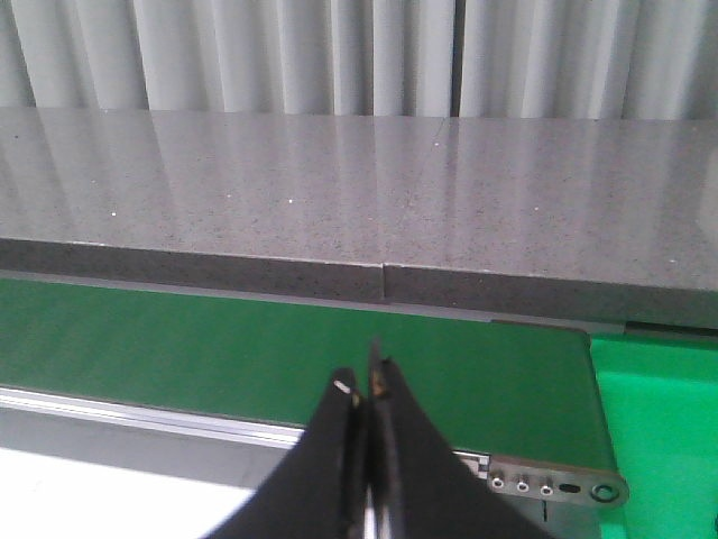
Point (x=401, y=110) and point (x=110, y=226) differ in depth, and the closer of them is point (x=110, y=226).
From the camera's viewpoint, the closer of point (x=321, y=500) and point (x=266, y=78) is point (x=321, y=500).
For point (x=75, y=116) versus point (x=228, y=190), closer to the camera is point (x=228, y=190).
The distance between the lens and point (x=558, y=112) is 41.9 in.
